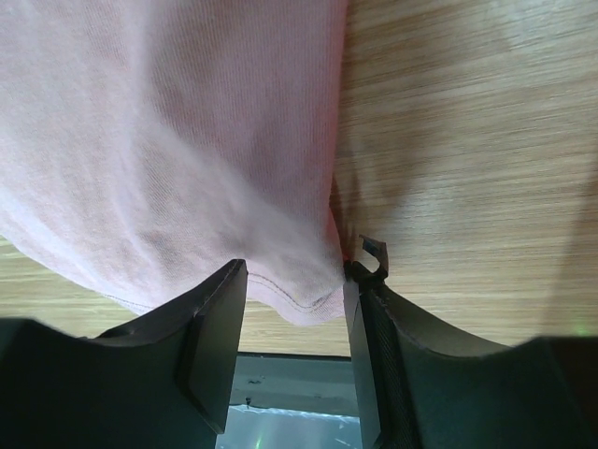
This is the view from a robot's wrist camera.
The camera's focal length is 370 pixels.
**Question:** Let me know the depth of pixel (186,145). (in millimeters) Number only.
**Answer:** 109

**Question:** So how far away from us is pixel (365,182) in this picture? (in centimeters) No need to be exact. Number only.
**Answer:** 12

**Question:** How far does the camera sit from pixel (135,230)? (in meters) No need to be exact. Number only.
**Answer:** 0.14

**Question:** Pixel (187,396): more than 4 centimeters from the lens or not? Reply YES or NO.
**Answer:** YES

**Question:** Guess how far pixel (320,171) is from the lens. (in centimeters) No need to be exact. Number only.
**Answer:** 11

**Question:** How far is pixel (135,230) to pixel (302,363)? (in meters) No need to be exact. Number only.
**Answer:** 0.15

